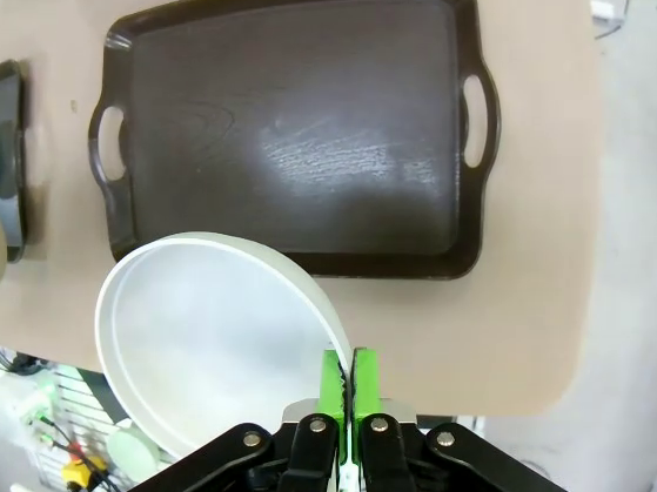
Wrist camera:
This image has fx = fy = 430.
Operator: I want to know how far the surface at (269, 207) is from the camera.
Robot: 42.0 centimetres.
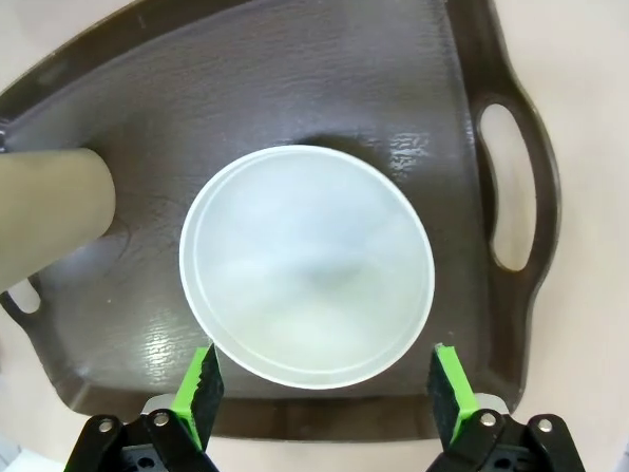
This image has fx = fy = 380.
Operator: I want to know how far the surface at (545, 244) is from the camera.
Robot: 15.9 centimetres.
